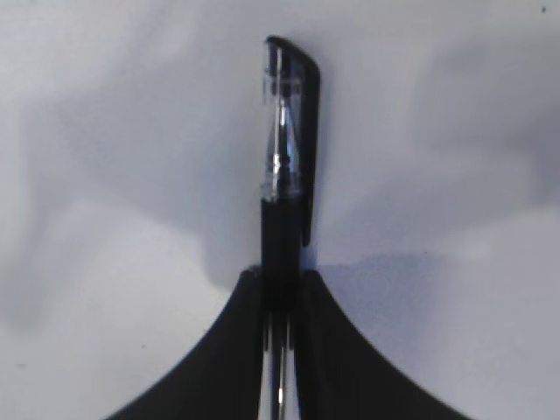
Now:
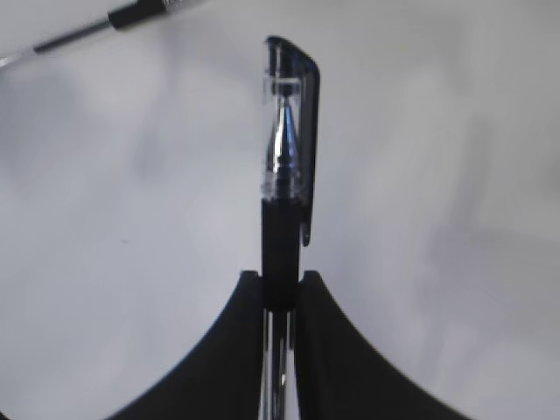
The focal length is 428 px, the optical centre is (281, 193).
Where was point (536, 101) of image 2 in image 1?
out of view
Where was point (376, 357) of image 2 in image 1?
on the gripper
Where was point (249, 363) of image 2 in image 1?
on the gripper
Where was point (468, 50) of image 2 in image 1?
out of view
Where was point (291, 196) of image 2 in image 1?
moved
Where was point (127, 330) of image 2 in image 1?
out of view
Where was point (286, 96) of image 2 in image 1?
moved
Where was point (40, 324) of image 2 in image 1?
out of view
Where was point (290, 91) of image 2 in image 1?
moved
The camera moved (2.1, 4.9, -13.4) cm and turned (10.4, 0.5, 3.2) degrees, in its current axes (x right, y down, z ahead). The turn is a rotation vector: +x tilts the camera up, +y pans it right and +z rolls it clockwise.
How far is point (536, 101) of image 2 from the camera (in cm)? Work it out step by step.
In image 1: out of view, so can't triangulate
Depth by eye ≈ 24.1 cm
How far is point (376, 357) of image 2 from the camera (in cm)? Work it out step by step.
In image 1: it moves with the camera, so can't triangulate
Depth by eye ≈ 7.7 cm
